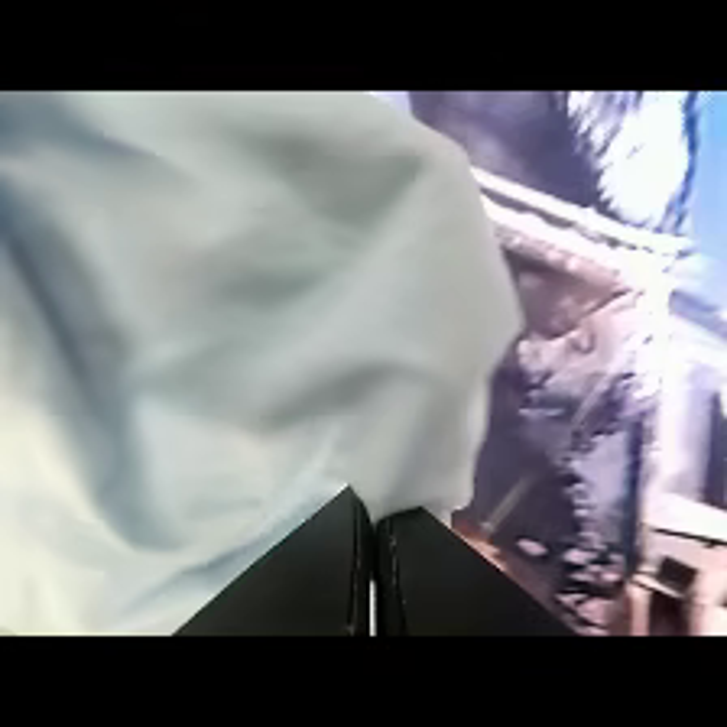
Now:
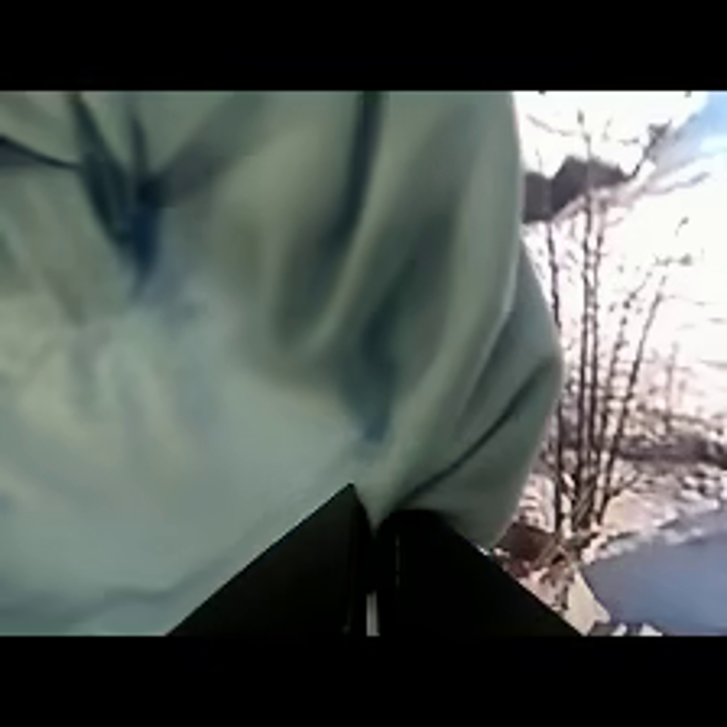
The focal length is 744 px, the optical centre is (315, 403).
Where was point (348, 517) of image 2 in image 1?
on the gripper
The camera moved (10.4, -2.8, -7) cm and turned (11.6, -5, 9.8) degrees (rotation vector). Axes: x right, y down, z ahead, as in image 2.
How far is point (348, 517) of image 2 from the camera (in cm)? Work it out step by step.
In image 1: it moves with the camera, so can't triangulate
Depth by eye ≈ 14.1 cm
